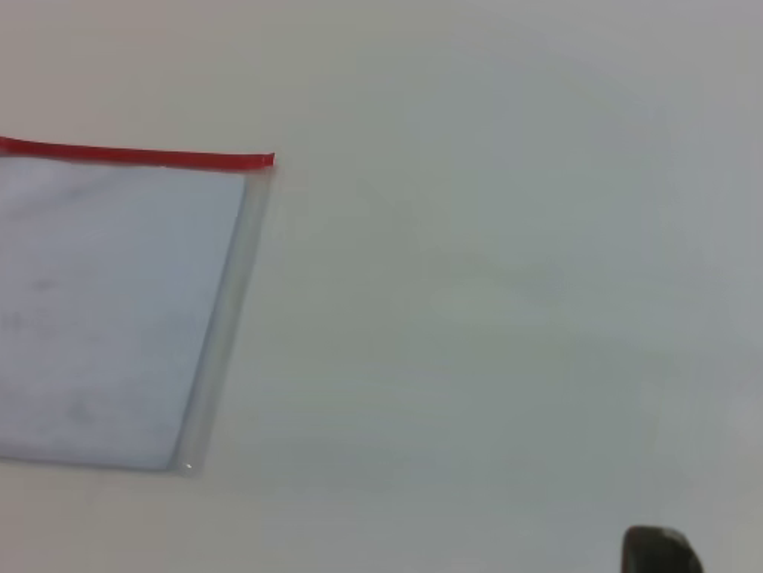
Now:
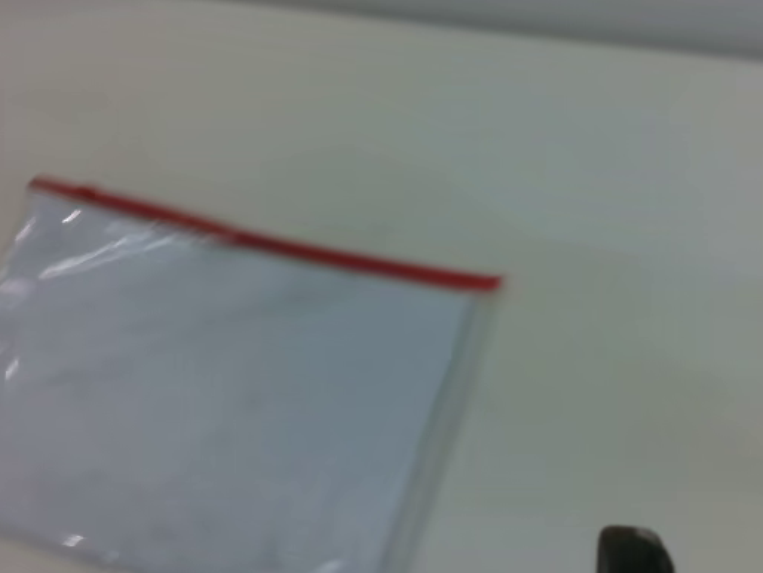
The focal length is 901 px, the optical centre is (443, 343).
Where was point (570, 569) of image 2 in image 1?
[360, 384]
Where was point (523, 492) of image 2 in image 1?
[312, 330]
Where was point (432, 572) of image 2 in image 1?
[236, 404]
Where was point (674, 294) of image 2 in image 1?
[427, 162]
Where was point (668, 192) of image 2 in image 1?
[414, 83]
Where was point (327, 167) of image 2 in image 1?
[93, 79]
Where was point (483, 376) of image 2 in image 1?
[265, 242]
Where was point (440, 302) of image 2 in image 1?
[218, 185]
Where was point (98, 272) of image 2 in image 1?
out of view
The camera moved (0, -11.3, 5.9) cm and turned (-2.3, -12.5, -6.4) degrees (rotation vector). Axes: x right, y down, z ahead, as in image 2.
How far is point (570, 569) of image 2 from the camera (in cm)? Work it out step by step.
Same point in image 1: (360, 384)
Lens distortion: small
Without the rotation = (360, 384) rotated by (2.3, 12.5, 6.4) degrees = (555, 349)
Shift in y = 349 - 569 = -220 px
Pixels from centre = 349 - 343 = 6 px
Depth = (focal length * move down - pixels from centre * move ahead) / shift = (901 * (-11.3) - 6 * 5.9) / (-220) = (-10181.3 - 35.4) / (-220) = -10216.7 / (-220) = 46.4 cm
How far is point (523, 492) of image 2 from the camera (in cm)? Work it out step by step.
Same point in image 1: (312, 330)
Lens distortion: small
Without the rotation = (312, 330) rotated by (2.3, 12.5, 6.4) degrees = (513, 290)
Shift in y = 290 - 492 = -202 px
Pixels from centre = 290 - 343 = -53 px
Depth = (focal length * move down - pixels from centre * move ahead) / shift = (901 * (-11.3) - (-53) * 5.9) / (-202) = (-10181.3 - (-312.7)) / (-202) = -9868.6 / (-202) = 48.9 cm
